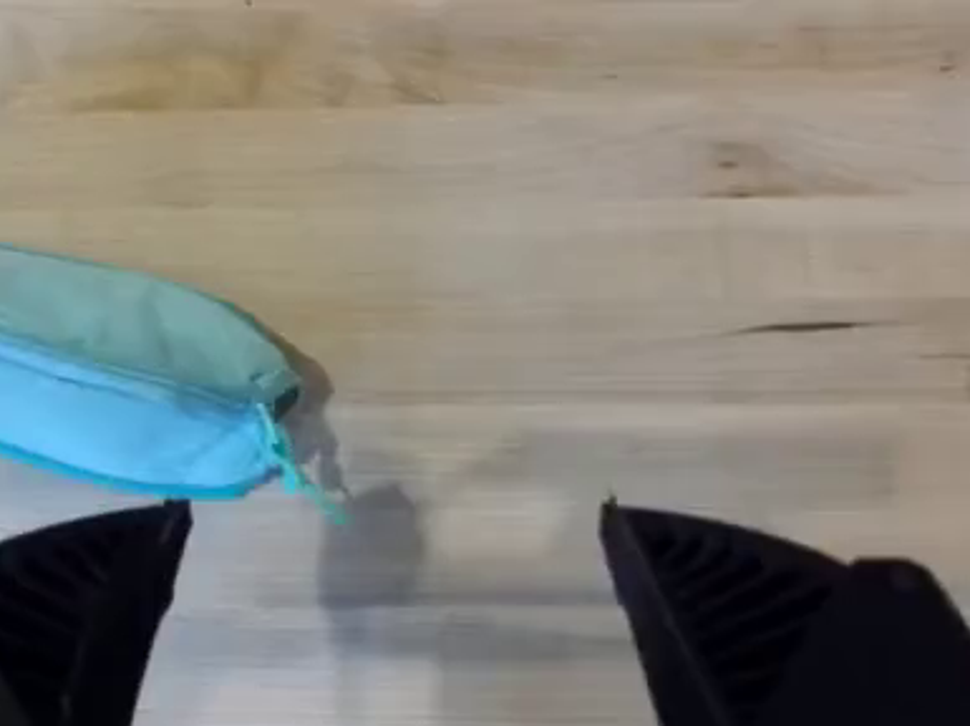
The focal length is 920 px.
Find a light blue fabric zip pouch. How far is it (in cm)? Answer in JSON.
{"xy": [64, 361], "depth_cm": 32.4}
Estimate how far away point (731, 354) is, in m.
0.404
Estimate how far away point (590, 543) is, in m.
0.403
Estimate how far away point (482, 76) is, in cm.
41.9
